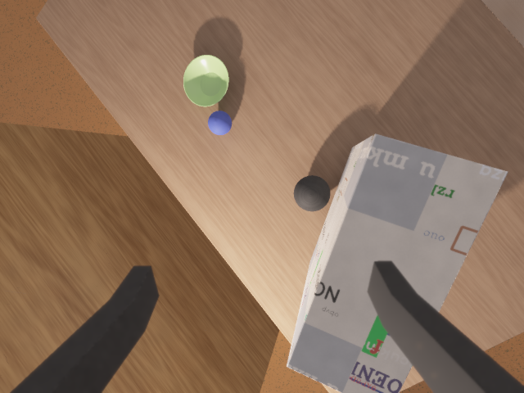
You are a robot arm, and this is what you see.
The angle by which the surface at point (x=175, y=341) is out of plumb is 0°.
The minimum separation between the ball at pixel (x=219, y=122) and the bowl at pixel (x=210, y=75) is 11 millimeters.
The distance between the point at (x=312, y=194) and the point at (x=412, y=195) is 216 millimeters.
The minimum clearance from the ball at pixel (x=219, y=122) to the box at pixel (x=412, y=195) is 198 millimeters.
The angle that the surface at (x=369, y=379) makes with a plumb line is 90°.
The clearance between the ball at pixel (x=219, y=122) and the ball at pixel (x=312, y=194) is 145 millimeters.
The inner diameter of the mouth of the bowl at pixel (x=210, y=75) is 80 millimeters.
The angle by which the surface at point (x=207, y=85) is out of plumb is 90°.
